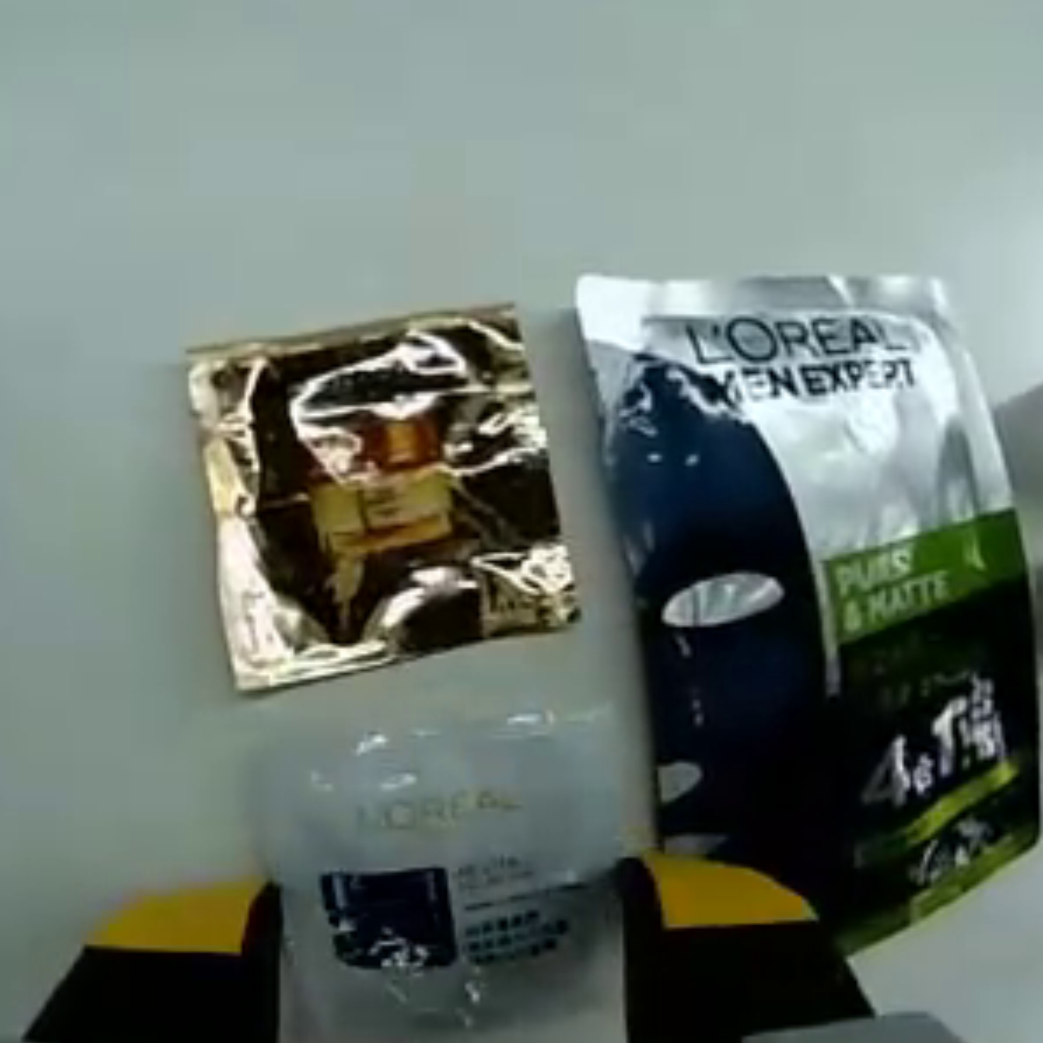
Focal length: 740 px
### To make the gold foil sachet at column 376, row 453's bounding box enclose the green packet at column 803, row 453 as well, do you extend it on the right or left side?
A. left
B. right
B

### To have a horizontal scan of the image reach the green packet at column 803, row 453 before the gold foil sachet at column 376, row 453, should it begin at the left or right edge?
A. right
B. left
A

